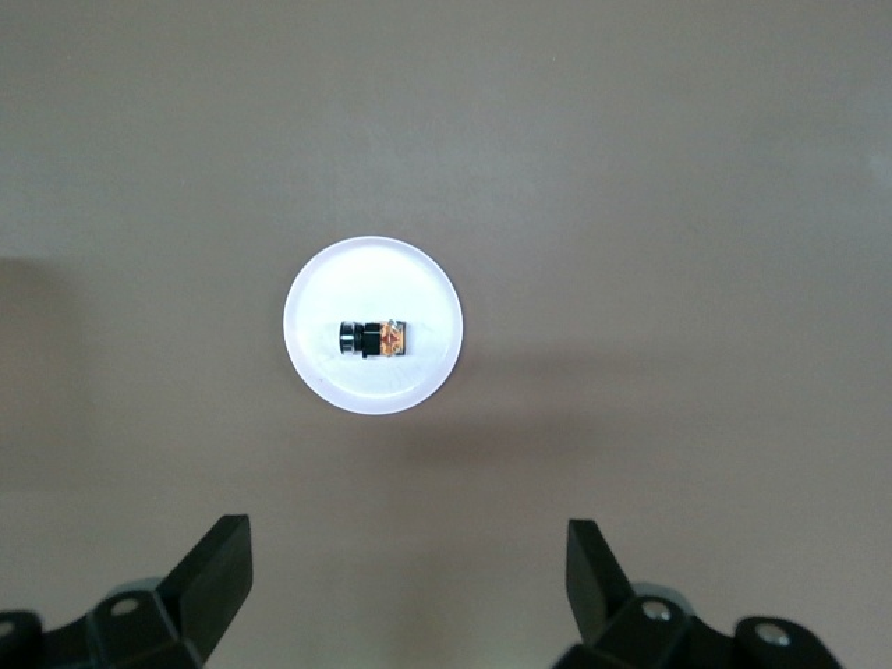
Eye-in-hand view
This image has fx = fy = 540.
(1) For this image, determine the depth of the plate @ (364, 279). Reply in plain English.
Solution: It's roughly 56.3 cm from the lens.
(2) Where does the plate lie vertically with respect to the gripper's line of approach, according to the wrist camera? Reply in plain English.
Solution: Around 7.2 cm up, I think.
(3) The plate left of the gripper? Answer yes or no.
Solution: yes
